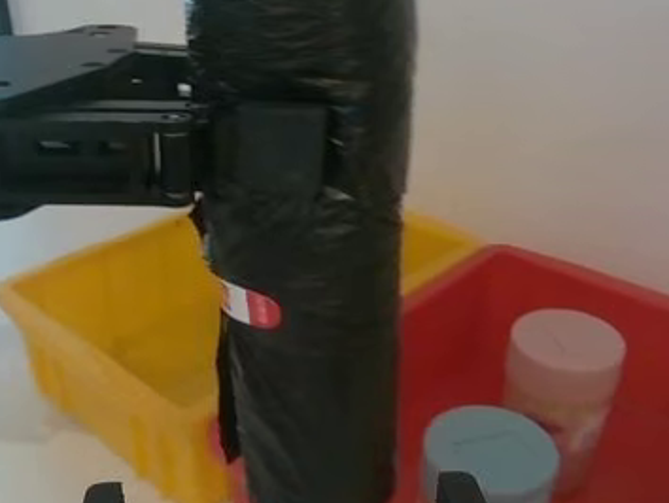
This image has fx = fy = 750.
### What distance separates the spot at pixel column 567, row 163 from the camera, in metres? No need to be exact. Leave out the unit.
0.49

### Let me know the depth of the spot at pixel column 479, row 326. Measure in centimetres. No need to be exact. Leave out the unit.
47

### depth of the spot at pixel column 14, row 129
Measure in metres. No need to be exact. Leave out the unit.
0.14

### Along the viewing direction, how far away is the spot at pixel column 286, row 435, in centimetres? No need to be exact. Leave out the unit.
18

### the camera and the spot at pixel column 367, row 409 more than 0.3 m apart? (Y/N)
N

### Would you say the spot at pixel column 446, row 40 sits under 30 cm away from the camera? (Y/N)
N

